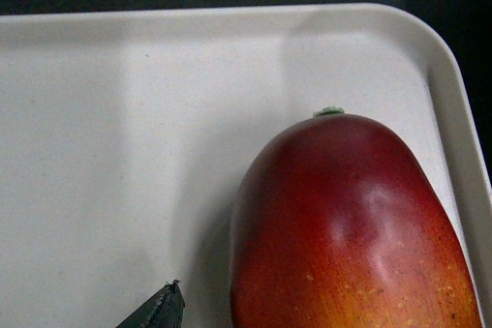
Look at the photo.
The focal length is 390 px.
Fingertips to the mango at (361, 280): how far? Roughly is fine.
About 3 centimetres
